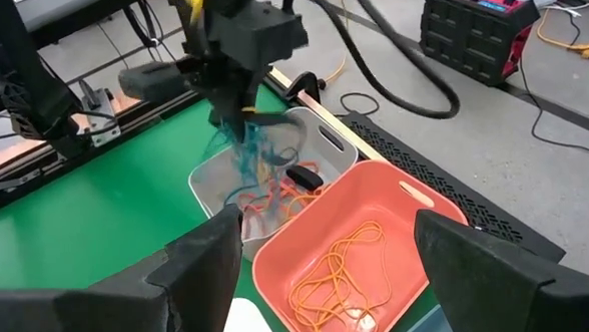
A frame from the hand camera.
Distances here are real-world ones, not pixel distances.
how far is it the spot at (100, 229) to the spot at (171, 279)
Reply in plain English.
It comes to 523 mm.
Depth order question: does the spot at (561, 126) come after the spot at (115, 126) going away from the camera? Answer yes or no.
yes
Work out how much farther the spot at (117, 20) lies from the camera than the spot at (249, 50) does. Reply in plain English.
My estimate is 2777 mm.
how far past the spot at (171, 279) is the spot at (100, 229), depth-wise
Reply in plain English.
The spot at (100, 229) is farther by 438 mm.
Give me the depth of the spot at (279, 233). Reply in plain English.
Its depth is about 352 mm.
